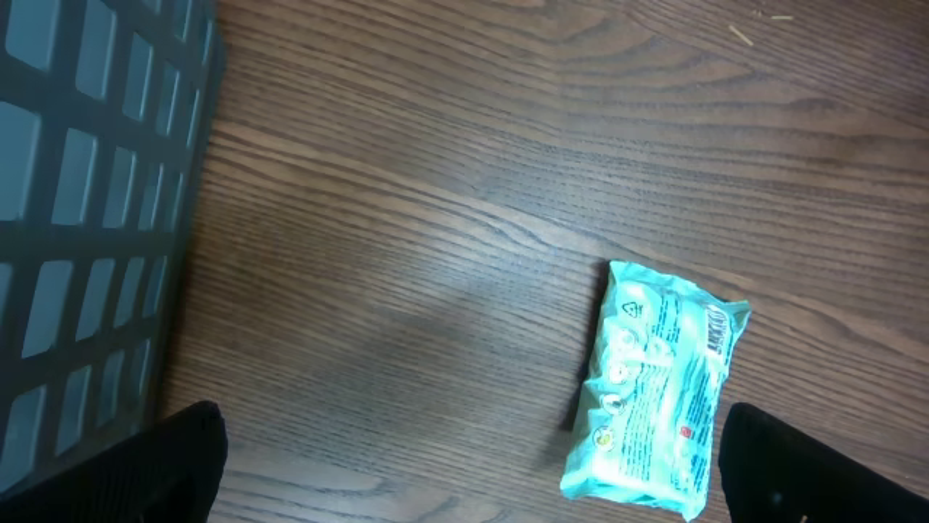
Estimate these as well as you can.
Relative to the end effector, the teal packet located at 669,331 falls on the right.
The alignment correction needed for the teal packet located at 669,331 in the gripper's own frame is 4.3in right and 2.8in down.
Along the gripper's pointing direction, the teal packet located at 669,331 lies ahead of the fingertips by 5.4in.
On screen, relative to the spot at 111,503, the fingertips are higher.
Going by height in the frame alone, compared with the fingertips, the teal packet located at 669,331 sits higher.
